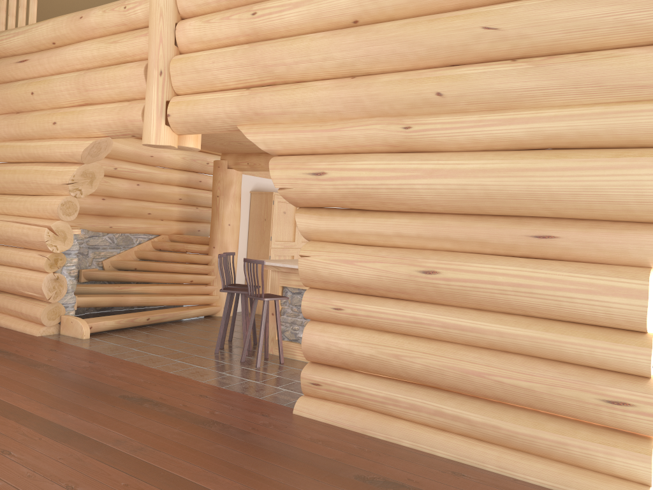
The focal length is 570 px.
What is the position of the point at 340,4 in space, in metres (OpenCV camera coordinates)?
(0.13, -2.25, 5.29)

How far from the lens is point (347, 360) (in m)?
5.11

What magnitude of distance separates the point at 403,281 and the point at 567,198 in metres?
1.44

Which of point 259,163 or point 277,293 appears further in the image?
point 259,163

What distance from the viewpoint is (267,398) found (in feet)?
18.8

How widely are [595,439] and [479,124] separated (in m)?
2.48

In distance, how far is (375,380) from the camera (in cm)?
501

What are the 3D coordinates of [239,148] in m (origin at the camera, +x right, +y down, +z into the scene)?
(-1.51, -1.66, 9.78)

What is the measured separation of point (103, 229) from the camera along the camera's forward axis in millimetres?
9983

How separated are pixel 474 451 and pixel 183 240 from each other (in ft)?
26.2

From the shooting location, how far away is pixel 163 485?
12.2 ft

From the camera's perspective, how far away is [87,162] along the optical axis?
7622 mm

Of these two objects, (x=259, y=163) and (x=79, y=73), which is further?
(x=259, y=163)

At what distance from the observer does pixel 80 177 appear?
7774mm

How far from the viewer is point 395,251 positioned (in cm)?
494

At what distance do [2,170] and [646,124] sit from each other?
28.1 feet

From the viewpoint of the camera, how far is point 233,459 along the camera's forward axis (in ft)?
13.7

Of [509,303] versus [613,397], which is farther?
[509,303]

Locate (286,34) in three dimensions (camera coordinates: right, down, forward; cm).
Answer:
(-41, -215, 577)

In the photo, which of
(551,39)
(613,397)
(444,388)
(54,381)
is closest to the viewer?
(613,397)

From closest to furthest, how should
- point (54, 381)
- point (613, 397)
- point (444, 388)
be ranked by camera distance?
point (613, 397)
point (444, 388)
point (54, 381)

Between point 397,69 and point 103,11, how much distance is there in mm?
4376

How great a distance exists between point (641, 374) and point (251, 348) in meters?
5.13
